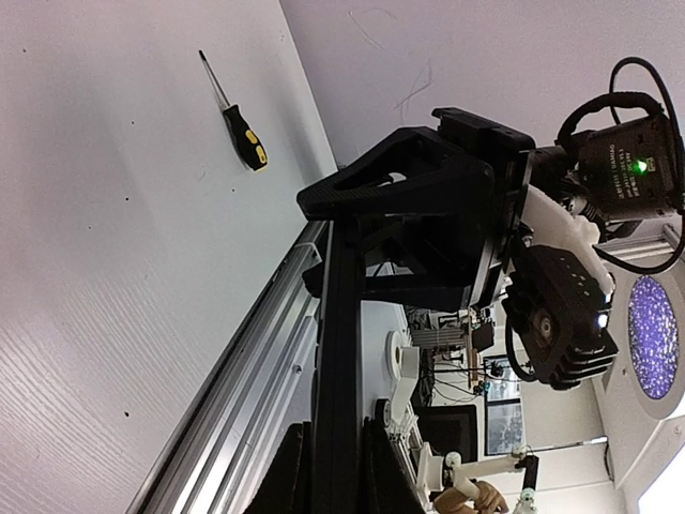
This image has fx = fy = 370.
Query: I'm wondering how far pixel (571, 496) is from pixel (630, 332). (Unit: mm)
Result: 2491
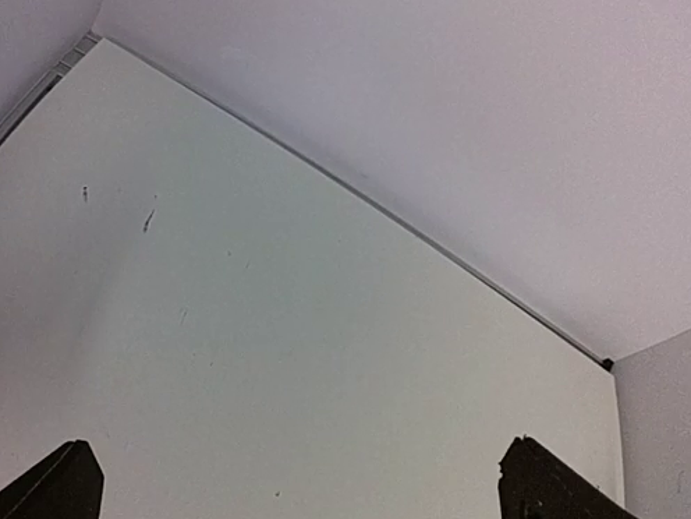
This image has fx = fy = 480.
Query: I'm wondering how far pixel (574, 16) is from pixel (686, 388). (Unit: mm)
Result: 794
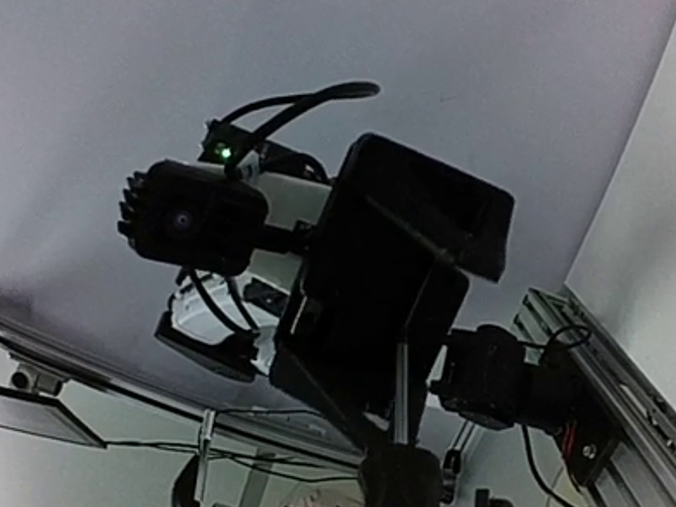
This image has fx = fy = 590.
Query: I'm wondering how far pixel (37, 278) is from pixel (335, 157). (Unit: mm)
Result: 441
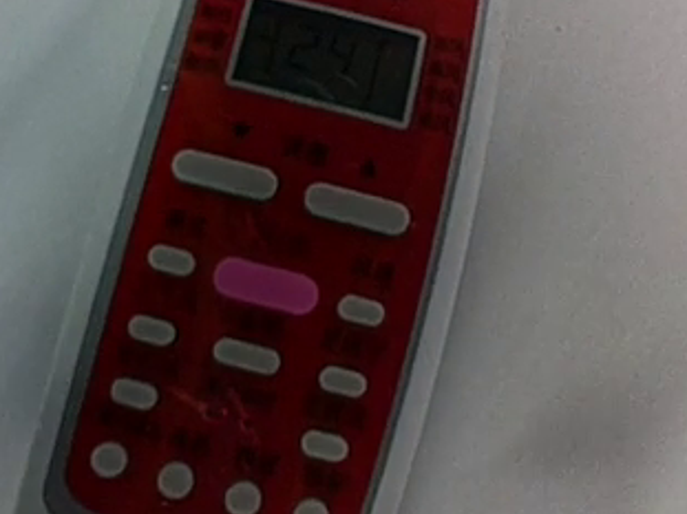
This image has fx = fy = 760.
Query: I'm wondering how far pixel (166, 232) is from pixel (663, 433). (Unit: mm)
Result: 92
